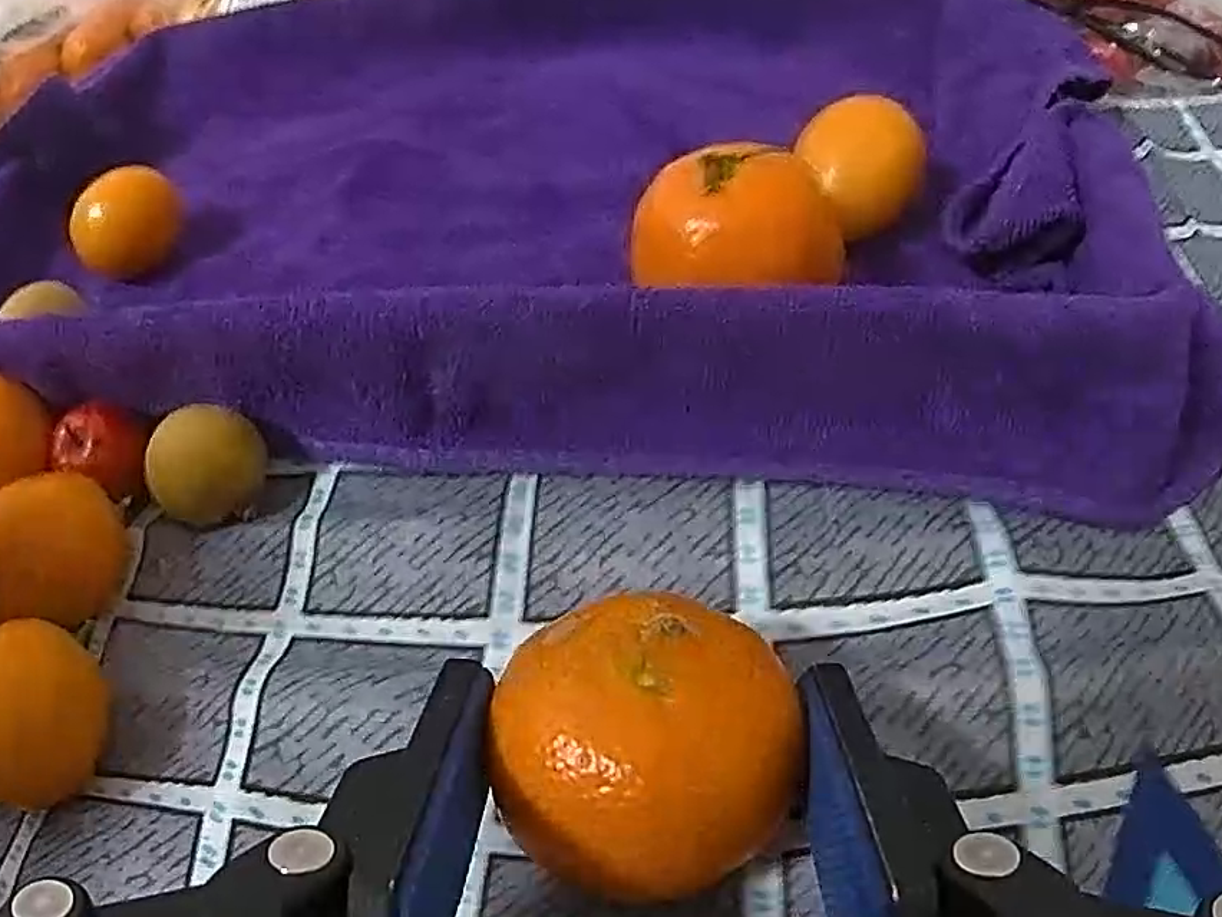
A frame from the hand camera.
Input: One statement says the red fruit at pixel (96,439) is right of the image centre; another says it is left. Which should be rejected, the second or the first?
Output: the first
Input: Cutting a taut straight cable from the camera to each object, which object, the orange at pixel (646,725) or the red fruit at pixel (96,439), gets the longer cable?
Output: the red fruit
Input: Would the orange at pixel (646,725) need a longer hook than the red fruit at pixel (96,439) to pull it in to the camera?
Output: no
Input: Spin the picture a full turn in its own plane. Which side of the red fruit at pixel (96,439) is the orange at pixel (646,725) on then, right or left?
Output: right
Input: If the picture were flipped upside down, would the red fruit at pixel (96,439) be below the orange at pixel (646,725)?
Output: yes
